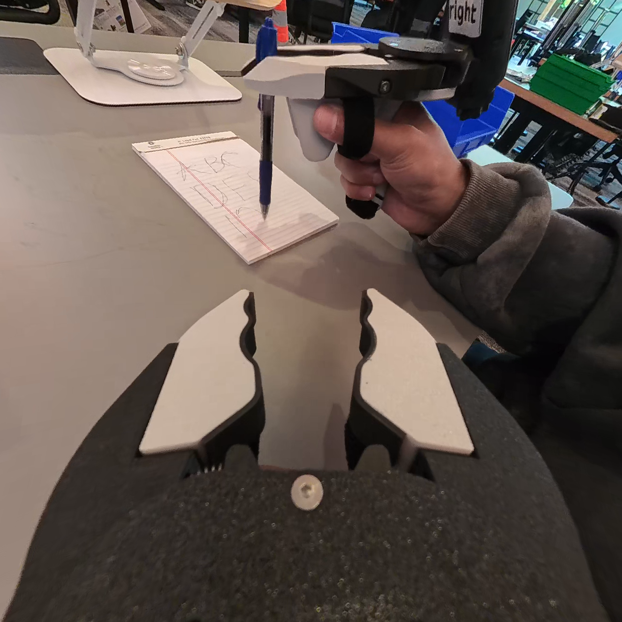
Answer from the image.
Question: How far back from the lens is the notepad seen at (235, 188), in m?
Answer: 0.289 metres, roughly.

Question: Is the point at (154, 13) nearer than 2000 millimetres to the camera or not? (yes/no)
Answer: no

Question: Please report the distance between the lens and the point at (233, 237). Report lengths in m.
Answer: 0.246 metres from the camera.

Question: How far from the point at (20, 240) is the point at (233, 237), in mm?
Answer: approx 153 millimetres

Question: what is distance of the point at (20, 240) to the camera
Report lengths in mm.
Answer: 194 millimetres or so.

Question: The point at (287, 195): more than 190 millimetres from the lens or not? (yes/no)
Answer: yes

